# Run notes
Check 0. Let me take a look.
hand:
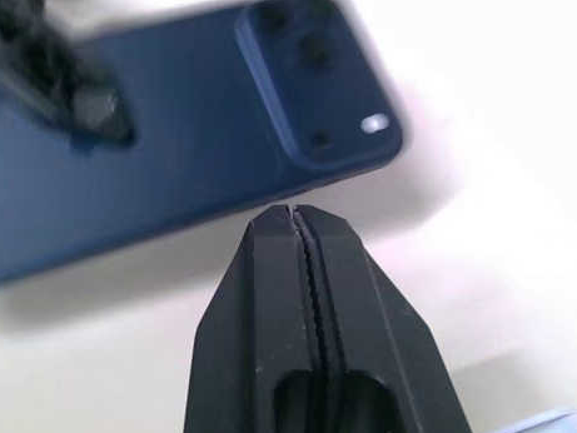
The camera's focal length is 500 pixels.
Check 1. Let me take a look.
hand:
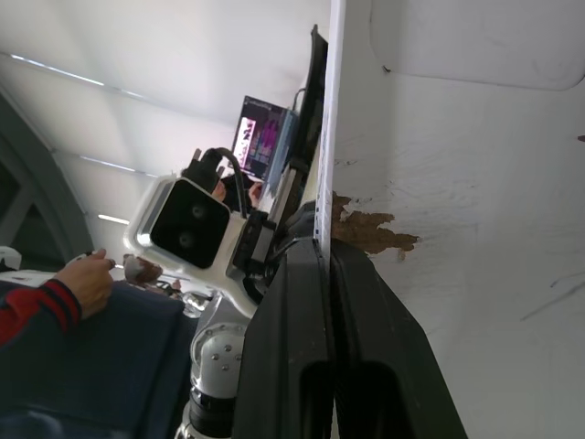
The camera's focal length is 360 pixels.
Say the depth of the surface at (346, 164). Approximately 11.6 cm
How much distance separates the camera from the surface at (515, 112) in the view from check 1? Approximately 12.3 cm
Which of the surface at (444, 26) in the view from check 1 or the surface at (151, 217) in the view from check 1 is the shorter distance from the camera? The surface at (444, 26) in the view from check 1
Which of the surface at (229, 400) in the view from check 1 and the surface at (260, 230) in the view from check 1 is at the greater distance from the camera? The surface at (229, 400) in the view from check 1
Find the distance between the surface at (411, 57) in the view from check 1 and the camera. Approximately 12.1 cm
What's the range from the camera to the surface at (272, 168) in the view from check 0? Approximately 15.3 cm
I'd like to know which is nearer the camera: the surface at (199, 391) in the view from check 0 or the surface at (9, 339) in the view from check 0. The surface at (199, 391) in the view from check 0
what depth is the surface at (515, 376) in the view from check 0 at Approximately 18.1 cm
